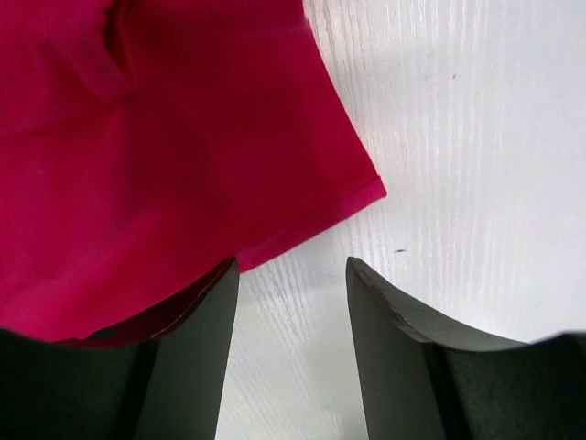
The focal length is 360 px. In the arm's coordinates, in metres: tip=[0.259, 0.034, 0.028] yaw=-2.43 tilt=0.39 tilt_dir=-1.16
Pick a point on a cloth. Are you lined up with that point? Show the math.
Cloth: at (178, 137)
Where the gripper would land: (286, 246)
Offset right in the picture ≈ -0.041 m
Offset up in the picture ≈ 0.052 m
Picture right, in the arm's axes = (cos(yaw), sin(yaw)) = (cos(-2.43), sin(-2.43)) = (-0.757, -0.653)
Picture up, in the arm's axes = (-sin(yaw), cos(yaw)) = (0.653, -0.757)
Move = offset right * picture right + offset up * picture up = -0.041 * (-0.757, -0.653) + 0.052 * (0.653, -0.757) = (0.065, -0.013) m
Target = tip + move = (0.259, 0.034) + (0.065, -0.013) = (0.324, 0.021) m
Distance to move = sqrt(0.065^2 + (-0.013)^2) = 0.066 m
Lined up (within 0.02 m)? 0.066 >= 0.02, so no
